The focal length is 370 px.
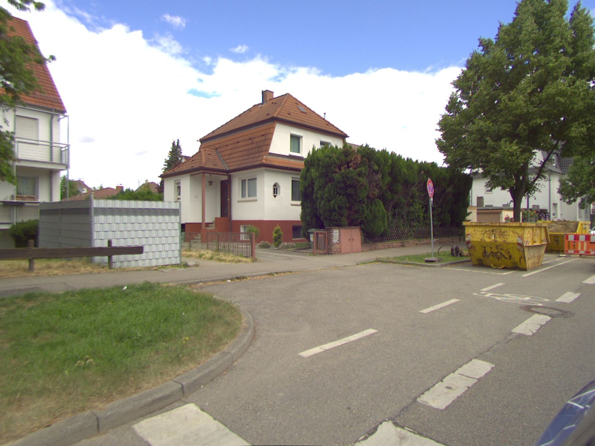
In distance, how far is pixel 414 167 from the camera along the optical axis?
19.2 metres

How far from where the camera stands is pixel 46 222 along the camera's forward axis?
38.9 feet

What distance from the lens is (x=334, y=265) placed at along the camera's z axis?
1194 centimetres

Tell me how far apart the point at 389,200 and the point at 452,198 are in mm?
6690

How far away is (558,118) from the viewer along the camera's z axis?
1909 centimetres

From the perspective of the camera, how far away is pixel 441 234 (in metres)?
22.6

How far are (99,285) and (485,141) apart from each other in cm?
1914

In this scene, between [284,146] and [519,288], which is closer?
[519,288]

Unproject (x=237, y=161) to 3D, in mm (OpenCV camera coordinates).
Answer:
(-3620, -3565, 21913)

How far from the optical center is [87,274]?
8.24m

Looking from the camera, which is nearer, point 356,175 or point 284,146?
point 356,175

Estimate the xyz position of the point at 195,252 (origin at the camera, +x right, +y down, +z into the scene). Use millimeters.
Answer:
(-3887, 1079, 13927)

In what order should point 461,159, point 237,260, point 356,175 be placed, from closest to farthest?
point 237,260 → point 356,175 → point 461,159

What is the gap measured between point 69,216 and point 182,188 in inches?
492

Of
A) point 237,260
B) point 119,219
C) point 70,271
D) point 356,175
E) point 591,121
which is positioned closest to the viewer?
point 70,271

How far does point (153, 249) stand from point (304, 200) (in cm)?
901

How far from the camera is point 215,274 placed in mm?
8933

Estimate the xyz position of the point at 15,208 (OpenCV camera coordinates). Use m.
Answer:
(-12.46, -0.61, 15.80)

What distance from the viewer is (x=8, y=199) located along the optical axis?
1559 centimetres

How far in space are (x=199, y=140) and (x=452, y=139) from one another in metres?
16.8

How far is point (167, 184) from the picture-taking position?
79.2 feet

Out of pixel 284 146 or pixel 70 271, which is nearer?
pixel 70 271

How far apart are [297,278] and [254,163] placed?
11657 mm
